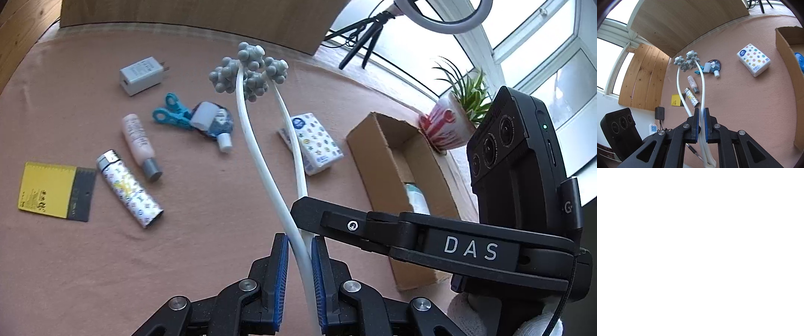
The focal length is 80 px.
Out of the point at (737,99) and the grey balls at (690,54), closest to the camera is the grey balls at (690,54).
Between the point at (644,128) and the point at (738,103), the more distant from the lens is the point at (644,128).
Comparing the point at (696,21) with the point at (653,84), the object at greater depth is the point at (653,84).
